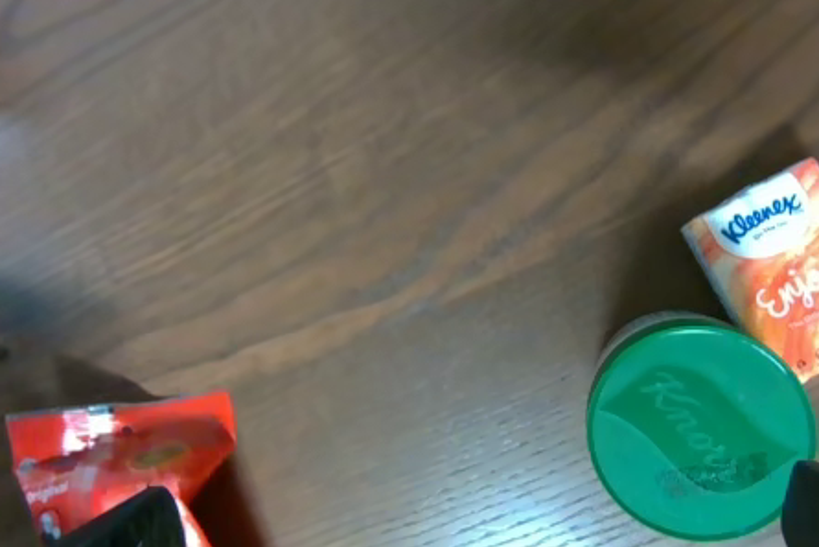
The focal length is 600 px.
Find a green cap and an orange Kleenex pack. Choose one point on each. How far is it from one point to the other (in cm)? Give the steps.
Green cap: at (700, 422), depth ~ 17.2 cm
Orange Kleenex pack: at (799, 266), depth ~ 21.6 cm
Difference in the image plane ~ 7.2 cm
Depth difference = 21.6 - 17.2 = 4.4 cm
Total distance = sqrt(difference in the image plane**2 + depth difference**2) = sqrt(7.2**2 + 4.4**2) = 8.4 cm
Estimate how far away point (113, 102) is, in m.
0.323
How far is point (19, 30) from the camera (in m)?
0.337
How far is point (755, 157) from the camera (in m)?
0.245
